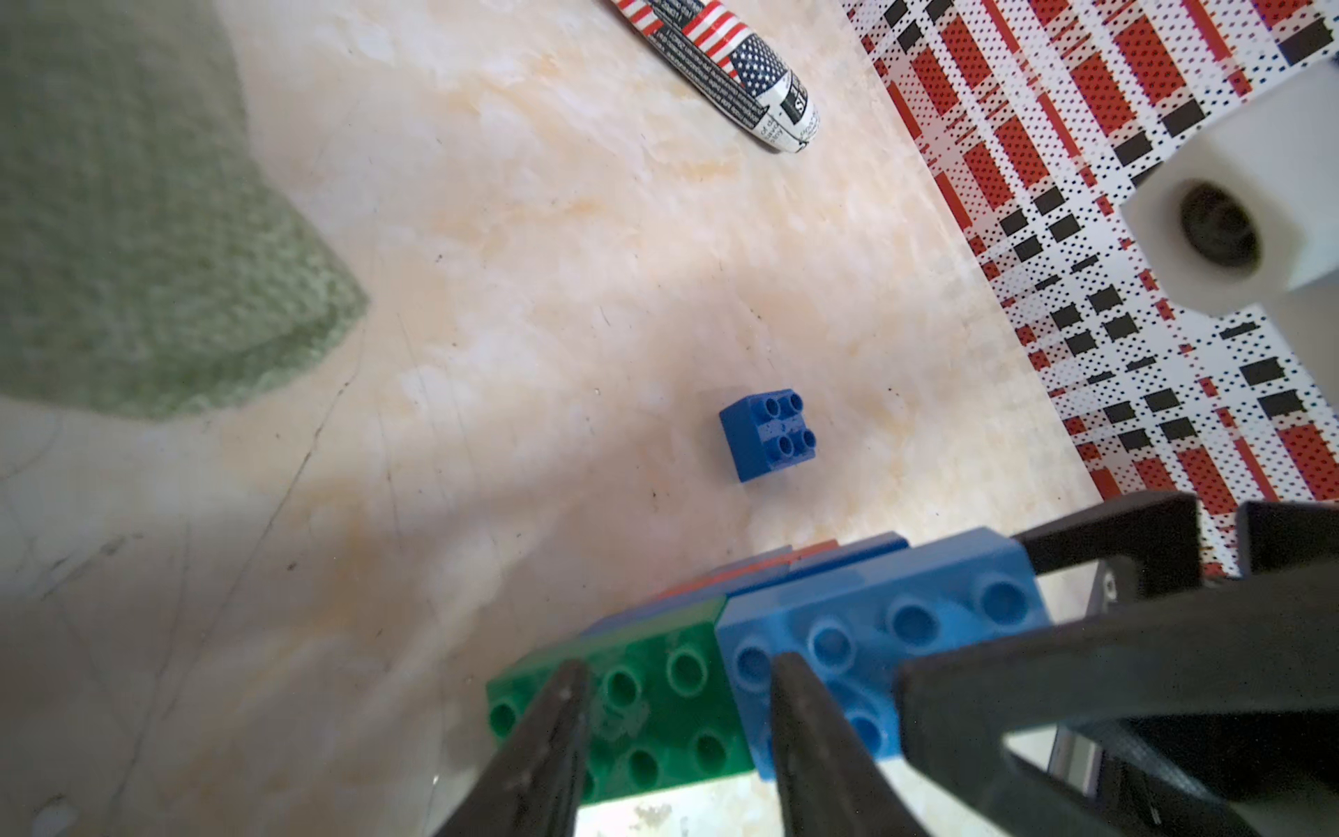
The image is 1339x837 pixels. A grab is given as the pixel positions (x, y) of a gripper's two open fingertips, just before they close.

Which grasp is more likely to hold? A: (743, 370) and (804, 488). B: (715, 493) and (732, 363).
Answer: A

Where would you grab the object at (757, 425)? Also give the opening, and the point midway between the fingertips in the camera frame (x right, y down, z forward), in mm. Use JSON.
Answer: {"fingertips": [[753, 355], [777, 534]], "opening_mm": 79, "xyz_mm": [40, 11, 213]}

